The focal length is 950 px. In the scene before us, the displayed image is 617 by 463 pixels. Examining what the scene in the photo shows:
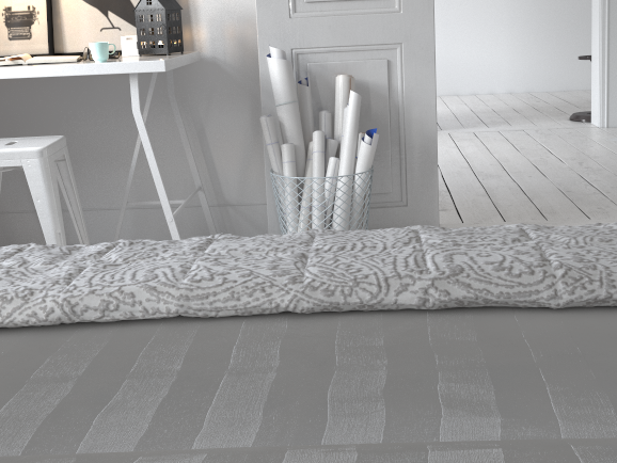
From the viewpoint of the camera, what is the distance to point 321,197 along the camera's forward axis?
3350mm

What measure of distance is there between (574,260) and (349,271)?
27 cm

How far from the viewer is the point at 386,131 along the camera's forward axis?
11.8ft

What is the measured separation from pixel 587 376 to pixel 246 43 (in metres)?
2.91

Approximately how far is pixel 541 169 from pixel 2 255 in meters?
4.20

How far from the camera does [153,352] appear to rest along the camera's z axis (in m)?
1.03

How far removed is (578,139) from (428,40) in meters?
2.91

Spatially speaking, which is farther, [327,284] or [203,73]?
[203,73]

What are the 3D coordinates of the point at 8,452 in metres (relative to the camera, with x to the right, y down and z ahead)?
(-0.26, 0.19, 0.84)

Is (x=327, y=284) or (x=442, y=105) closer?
(x=327, y=284)

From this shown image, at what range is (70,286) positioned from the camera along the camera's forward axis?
115 centimetres

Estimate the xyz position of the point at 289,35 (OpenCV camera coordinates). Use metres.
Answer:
(-0.07, -0.73, 3.49)

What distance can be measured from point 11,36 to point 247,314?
2804mm

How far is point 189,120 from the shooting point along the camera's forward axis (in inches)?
147

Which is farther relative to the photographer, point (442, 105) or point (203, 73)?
point (442, 105)

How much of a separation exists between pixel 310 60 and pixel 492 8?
611cm

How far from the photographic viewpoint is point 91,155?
12.4 ft

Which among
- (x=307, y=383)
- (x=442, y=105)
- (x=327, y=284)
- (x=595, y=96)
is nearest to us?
(x=307, y=383)

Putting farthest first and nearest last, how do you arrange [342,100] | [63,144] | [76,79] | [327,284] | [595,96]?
[595,96] → [76,79] → [342,100] → [63,144] → [327,284]

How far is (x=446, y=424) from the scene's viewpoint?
2.76ft

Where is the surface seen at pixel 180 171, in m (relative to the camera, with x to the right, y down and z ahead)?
(-0.51, -0.24, 3.77)

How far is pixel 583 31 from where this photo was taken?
30.0ft

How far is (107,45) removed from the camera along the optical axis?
10.1ft
